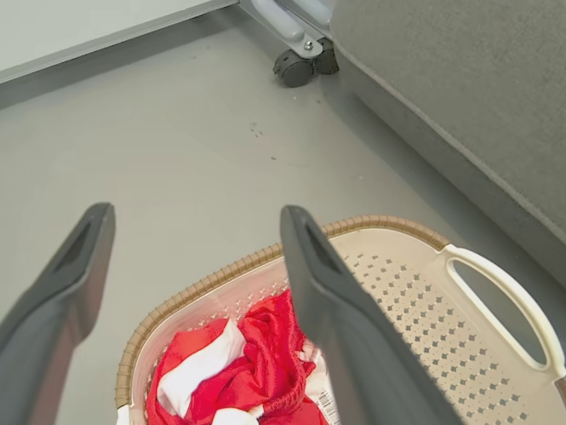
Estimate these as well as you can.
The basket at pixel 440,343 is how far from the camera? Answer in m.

0.439 m.

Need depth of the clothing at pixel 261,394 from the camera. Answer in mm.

336 mm.

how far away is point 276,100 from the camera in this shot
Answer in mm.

744 mm.

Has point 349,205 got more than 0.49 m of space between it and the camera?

Yes.

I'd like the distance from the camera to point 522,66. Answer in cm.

44.0 cm.

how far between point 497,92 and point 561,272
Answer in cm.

20.5 cm.

